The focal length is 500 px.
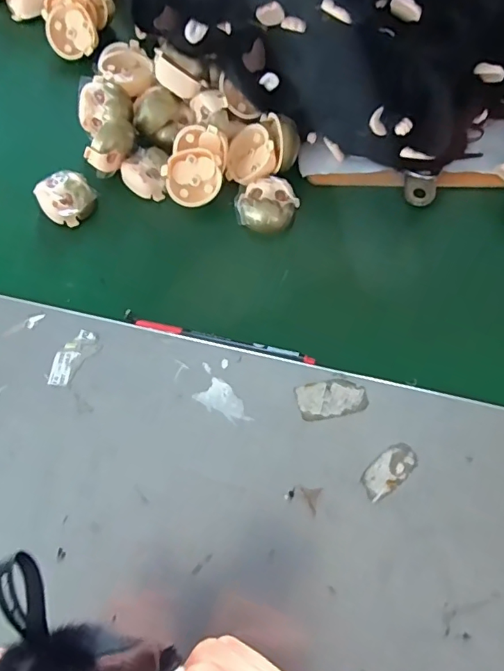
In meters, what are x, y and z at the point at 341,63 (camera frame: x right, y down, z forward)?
(0.073, -0.225, 0.420)

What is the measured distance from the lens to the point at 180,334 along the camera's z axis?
15.23 inches

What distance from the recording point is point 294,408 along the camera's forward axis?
1.154 ft

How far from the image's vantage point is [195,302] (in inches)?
17.93

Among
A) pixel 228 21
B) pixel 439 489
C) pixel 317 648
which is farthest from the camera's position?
pixel 228 21

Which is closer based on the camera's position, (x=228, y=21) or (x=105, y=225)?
(x=228, y=21)

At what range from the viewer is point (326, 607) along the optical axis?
306 millimetres

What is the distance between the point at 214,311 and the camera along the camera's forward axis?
46.1cm

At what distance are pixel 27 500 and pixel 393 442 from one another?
253 mm

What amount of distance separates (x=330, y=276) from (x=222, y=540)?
0.263 metres

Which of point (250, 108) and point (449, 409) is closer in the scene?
point (449, 409)

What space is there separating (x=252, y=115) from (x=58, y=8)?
232 millimetres

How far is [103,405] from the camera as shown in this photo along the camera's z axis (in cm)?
35.5

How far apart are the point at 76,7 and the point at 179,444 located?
0.442 m

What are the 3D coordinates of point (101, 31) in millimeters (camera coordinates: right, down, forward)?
(-155, -313, 520)

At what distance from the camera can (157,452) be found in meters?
0.341

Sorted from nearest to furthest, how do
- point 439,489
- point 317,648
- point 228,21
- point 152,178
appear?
point 317,648, point 439,489, point 228,21, point 152,178

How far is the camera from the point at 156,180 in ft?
1.442

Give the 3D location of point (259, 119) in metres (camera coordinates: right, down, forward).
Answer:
(0.006, -0.189, 0.442)

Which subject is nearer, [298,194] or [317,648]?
[317,648]

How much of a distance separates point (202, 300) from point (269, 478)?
188mm

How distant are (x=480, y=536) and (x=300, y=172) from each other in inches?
12.90

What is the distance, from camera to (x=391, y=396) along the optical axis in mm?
353
